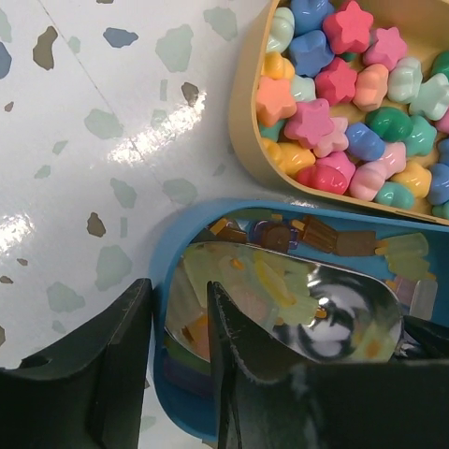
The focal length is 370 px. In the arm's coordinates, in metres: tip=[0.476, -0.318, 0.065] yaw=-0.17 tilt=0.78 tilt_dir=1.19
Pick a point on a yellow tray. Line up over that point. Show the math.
Yellow tray: pixel (433, 27)
Where the gripper would land: (170, 274)
Offset right in the picture ≈ 0.134 m
Offset up in the picture ≈ 0.123 m
Picture right, in the arm's axes = (cos(yaw), sin(yaw)) = (cos(-0.17), sin(-0.17)) = (0.986, -0.169)
Picture up, in the arm's axes = (-sin(yaw), cos(yaw)) = (0.169, 0.986)
Move = offset right × picture right + offset up × picture up = 0.134 × (0.986, -0.169) + 0.123 × (0.169, 0.986) = (0.153, 0.099) m
Target = tip + move = (0.476, -0.318) + (0.153, 0.099) = (0.629, -0.219) m
Distance to move = √(0.153² + 0.099²) = 0.182 m
Lined up before the move (within 0.02 m)? 0.182 ≥ 0.02, so no
